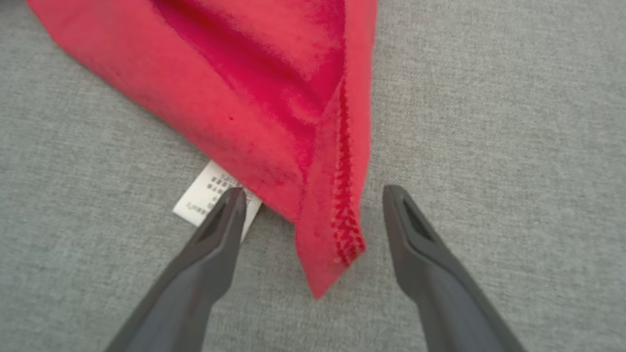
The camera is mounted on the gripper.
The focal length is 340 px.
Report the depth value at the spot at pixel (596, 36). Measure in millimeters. 162
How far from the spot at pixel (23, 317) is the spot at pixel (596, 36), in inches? 10
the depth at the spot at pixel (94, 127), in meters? 0.13
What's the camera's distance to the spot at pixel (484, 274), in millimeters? 109
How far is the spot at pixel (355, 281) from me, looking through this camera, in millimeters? 107
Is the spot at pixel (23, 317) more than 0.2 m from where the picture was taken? Nope.
